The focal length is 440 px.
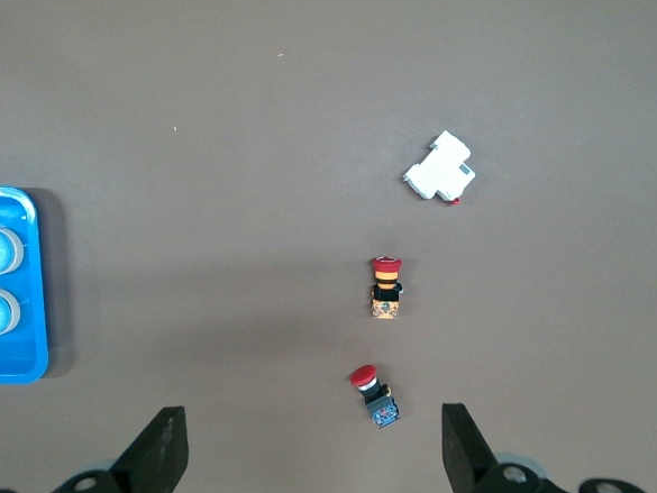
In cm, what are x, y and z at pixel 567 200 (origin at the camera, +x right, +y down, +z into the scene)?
(31.6, -6.1, 56.2)

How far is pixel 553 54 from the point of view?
54.5 cm

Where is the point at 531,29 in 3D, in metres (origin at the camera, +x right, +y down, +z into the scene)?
(0.258, -0.275, 0.544)

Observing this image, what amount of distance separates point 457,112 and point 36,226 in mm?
562

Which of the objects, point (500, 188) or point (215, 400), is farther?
point (215, 400)

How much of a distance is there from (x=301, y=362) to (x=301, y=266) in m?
0.13

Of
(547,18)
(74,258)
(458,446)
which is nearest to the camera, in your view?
(458,446)

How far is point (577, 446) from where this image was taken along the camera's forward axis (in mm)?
594

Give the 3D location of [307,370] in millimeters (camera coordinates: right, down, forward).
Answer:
(-29, 172, 602)

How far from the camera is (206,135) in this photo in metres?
0.58

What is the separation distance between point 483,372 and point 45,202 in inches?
25.22

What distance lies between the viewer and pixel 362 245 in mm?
581

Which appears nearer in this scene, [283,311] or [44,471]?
[283,311]

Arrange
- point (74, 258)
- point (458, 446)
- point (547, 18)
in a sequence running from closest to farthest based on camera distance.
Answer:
1. point (458, 446)
2. point (547, 18)
3. point (74, 258)

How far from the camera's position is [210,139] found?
0.58 m

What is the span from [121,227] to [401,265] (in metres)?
0.38

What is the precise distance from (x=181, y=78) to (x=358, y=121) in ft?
0.78

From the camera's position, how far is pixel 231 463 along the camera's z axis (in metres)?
0.62

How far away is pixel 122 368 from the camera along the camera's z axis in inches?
24.20

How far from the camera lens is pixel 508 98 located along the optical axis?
21.78 inches

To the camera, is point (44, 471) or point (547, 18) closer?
point (547, 18)

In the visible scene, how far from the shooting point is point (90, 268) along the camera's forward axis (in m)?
0.60

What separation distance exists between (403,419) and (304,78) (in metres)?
0.48
